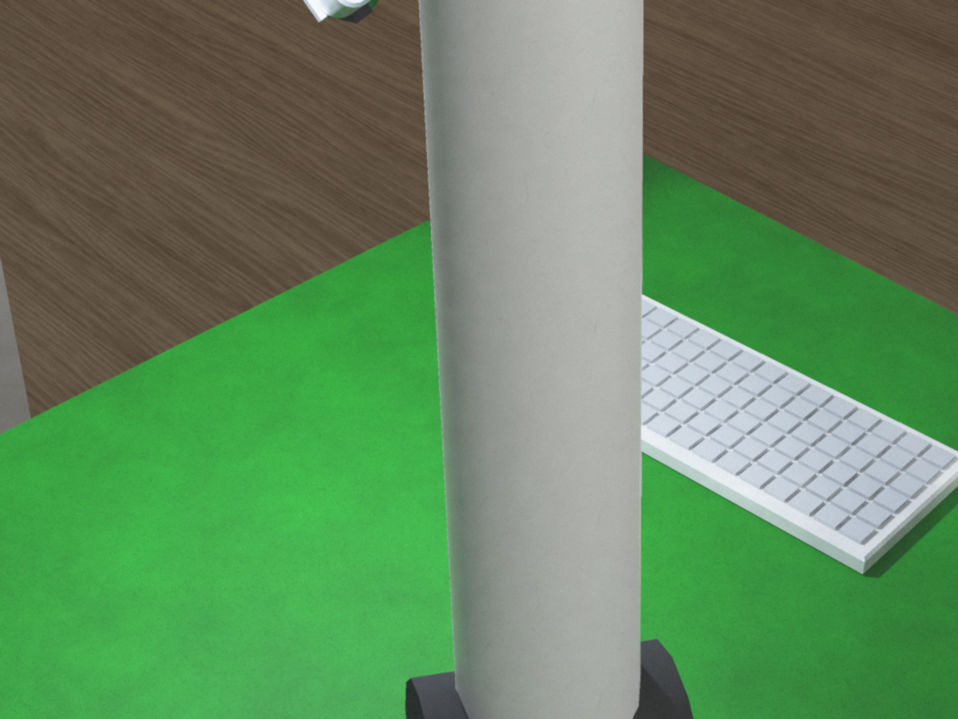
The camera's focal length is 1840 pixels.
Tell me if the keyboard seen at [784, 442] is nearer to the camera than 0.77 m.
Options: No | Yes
No
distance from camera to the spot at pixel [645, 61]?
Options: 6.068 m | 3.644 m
3.644 m
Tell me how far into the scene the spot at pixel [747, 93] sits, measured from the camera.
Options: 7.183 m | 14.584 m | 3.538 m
3.538 m
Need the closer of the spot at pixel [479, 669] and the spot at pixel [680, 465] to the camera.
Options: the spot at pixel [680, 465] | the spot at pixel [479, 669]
the spot at pixel [479, 669]
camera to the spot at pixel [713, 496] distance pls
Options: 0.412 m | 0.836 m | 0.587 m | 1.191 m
1.191 m
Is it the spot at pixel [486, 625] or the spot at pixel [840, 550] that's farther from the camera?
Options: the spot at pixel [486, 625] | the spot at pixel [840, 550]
the spot at pixel [840, 550]
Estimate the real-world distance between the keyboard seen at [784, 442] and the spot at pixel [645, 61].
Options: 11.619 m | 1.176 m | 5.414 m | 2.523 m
2.523 m
